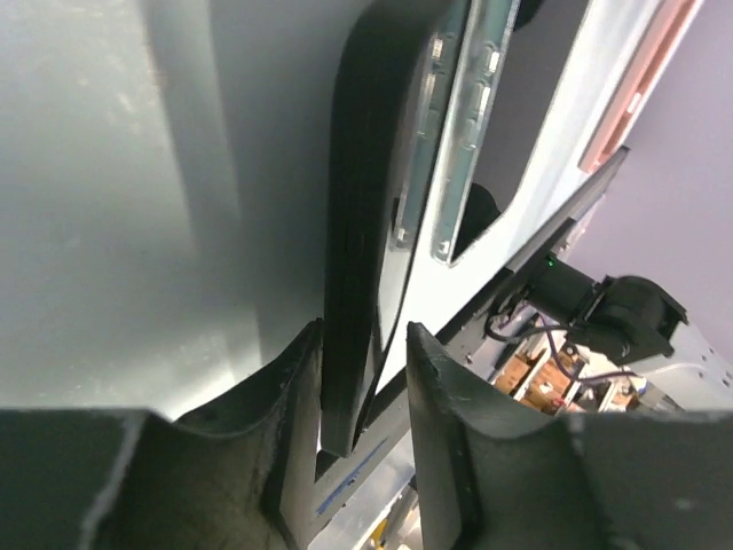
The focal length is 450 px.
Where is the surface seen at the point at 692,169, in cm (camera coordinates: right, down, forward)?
(46.5, -15.8, 63.9)

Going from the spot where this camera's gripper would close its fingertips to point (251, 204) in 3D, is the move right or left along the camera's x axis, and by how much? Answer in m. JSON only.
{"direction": "left", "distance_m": 0.027}

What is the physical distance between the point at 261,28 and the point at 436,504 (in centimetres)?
8.9

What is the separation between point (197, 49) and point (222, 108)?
0.012 m

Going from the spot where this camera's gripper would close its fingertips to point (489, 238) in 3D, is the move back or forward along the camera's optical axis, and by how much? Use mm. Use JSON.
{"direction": "forward", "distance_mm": 164}

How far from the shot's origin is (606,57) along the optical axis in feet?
0.953

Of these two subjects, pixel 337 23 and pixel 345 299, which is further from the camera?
pixel 345 299

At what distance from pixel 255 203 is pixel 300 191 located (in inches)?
0.60

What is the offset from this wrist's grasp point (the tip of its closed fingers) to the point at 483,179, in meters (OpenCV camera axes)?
(0.053, -0.062, 0.052)

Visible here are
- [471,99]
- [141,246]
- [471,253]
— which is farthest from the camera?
[471,253]

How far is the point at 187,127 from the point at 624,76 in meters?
0.396

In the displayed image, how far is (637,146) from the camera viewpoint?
66.6cm

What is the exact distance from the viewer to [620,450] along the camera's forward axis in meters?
0.032

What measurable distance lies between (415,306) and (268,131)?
178 millimetres

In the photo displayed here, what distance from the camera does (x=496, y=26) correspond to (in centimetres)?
13.7

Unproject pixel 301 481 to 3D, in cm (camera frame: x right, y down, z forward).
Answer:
(-1.3, 3.8, 8.4)

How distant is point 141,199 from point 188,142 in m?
0.014

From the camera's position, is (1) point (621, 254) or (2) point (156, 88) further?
(1) point (621, 254)

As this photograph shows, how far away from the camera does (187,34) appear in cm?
7.4

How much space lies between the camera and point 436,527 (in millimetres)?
76

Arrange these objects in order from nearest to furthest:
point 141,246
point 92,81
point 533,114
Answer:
point 92,81 < point 141,246 < point 533,114

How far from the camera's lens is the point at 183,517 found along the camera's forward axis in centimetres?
4.1

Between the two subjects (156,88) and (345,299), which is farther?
(345,299)

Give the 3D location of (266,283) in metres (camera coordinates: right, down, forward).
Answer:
(-0.030, 0.001, 0.130)

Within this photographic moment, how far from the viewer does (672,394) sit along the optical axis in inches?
17.82

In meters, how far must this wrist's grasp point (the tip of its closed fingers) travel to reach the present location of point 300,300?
0.024

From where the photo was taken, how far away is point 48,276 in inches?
3.05
